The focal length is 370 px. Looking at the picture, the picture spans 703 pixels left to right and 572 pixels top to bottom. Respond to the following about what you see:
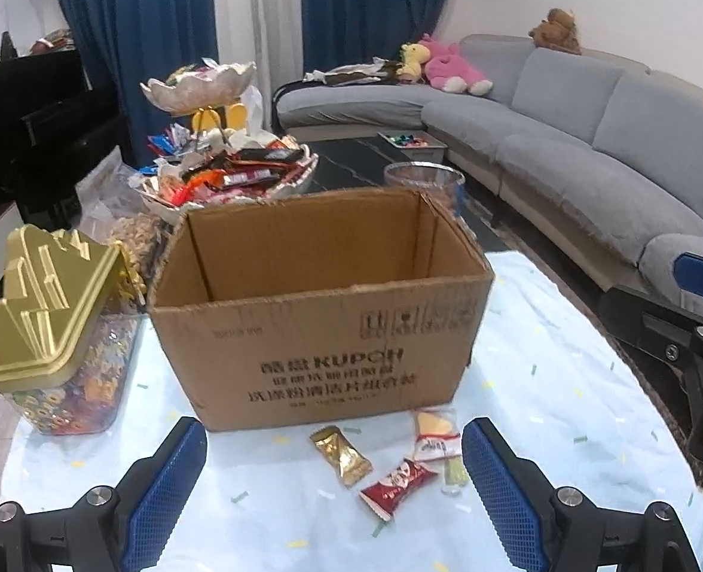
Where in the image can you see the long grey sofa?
[607,155]

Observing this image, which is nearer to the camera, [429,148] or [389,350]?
[389,350]

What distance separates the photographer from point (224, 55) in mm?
1997

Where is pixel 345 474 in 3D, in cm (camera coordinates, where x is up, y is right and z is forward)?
(-14.9, -0.4, 26.6)

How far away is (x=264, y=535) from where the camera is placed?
0.227 m

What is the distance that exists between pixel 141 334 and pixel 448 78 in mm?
2263

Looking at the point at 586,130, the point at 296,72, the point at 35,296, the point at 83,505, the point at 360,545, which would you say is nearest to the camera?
the point at 83,505

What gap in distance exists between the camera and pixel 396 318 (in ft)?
0.789

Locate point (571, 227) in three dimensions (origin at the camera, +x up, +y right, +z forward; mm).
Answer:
(197, 688, 995)

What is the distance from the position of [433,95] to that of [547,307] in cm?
182.0

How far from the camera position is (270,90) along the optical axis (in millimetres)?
2305

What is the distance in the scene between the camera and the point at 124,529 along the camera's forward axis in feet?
0.179

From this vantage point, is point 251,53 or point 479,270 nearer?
point 479,270

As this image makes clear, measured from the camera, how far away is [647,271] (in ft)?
2.354

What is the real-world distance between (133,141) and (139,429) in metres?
2.537

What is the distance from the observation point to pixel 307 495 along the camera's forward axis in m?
0.256

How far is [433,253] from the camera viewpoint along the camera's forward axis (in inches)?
13.76

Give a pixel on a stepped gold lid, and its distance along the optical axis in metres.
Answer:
[52, 311], 0.248 metres

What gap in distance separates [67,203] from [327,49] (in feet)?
6.521
